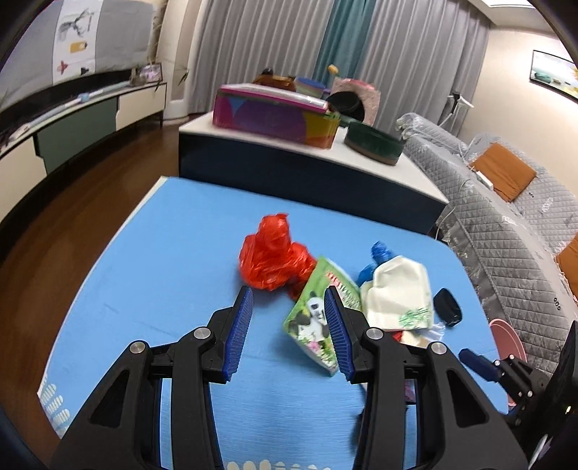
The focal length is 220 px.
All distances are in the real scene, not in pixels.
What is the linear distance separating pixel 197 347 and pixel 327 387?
0.600 feet

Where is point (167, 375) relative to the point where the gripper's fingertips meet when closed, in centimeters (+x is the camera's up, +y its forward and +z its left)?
(-1.7, -6.9, 4.5)

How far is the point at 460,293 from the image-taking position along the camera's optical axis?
0.340m

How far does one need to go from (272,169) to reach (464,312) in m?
0.458

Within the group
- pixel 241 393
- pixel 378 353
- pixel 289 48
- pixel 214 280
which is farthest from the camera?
pixel 289 48

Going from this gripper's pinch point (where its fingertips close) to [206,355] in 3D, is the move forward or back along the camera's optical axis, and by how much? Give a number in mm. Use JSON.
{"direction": "back", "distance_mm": 63}

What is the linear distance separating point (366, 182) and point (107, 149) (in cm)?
170.1

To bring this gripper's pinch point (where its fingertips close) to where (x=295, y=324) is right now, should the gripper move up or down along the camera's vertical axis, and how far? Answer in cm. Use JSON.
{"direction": "down", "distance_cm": 4.4}

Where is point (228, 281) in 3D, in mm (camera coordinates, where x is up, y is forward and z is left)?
(-56, 260, 75)

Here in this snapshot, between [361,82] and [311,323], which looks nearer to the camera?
[311,323]

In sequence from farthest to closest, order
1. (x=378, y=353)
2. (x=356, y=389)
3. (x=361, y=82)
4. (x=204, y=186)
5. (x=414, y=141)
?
(x=414, y=141), (x=361, y=82), (x=204, y=186), (x=356, y=389), (x=378, y=353)

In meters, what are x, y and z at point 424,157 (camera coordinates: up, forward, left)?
(0.530, 1.245, -0.920)

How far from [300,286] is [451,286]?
32.7 cm

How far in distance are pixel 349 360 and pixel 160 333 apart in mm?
203

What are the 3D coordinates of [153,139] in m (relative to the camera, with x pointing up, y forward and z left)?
(0.718, 1.327, 1.017)

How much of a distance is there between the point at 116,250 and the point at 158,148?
1346 millimetres

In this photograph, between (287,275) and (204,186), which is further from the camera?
(204,186)

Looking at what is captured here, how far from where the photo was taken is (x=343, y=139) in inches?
20.73

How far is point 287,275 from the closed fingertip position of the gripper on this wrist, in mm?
101

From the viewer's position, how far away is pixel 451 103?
1.547 meters

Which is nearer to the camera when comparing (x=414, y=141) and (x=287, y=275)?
(x=287, y=275)

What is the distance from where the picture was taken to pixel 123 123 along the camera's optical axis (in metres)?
0.968

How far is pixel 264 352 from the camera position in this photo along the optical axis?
0.206 meters

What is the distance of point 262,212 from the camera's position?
377mm

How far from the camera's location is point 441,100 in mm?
1638

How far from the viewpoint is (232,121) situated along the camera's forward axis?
37.7cm

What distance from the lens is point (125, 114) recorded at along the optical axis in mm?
947
